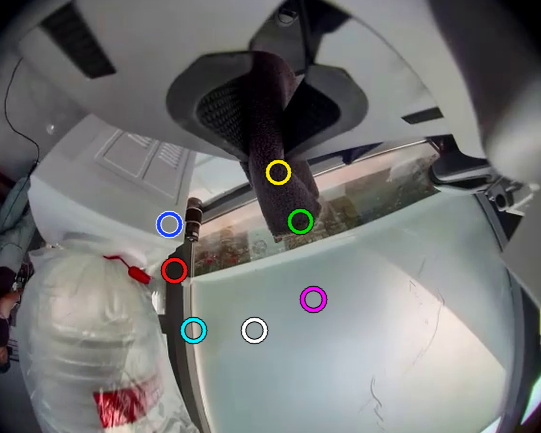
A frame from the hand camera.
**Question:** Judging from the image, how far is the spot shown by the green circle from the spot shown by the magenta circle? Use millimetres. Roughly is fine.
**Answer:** Roughly 519 millimetres.

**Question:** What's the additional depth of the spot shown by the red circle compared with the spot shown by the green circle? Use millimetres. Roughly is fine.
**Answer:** Roughly 581 millimetres.

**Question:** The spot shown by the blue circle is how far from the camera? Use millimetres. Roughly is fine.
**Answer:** Roughly 235 millimetres.

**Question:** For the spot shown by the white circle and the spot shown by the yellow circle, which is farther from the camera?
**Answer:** The spot shown by the white circle.

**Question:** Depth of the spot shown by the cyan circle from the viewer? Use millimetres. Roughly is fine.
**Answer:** Roughly 579 millimetres.

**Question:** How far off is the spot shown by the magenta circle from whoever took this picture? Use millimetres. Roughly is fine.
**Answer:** Roughly 490 millimetres.

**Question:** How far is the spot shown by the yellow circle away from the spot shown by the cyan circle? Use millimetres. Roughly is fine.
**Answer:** Roughly 899 millimetres.

